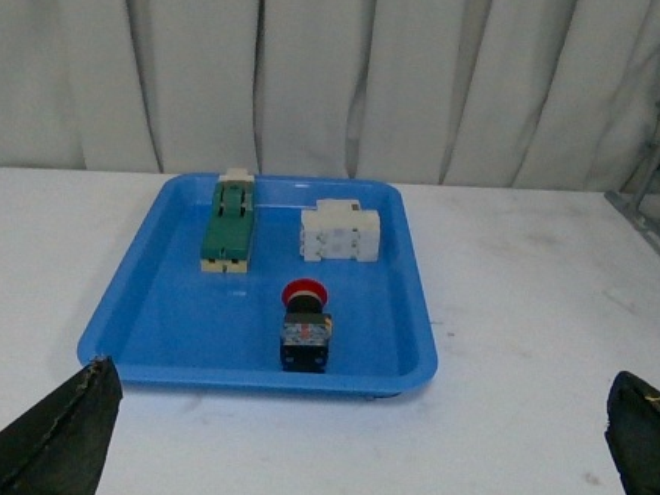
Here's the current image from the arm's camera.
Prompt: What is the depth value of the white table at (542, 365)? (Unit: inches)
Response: Roughly 19.6 inches from the viewpoint.

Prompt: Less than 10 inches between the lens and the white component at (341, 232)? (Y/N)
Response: N

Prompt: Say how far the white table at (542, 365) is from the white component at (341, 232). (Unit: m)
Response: I'd say 0.214 meters.

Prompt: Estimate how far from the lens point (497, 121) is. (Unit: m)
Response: Around 0.697 meters.

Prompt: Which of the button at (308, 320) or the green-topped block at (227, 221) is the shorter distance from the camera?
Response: Pretty sure it's the button.

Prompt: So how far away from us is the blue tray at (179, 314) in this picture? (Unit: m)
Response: Estimated at 0.526 meters.

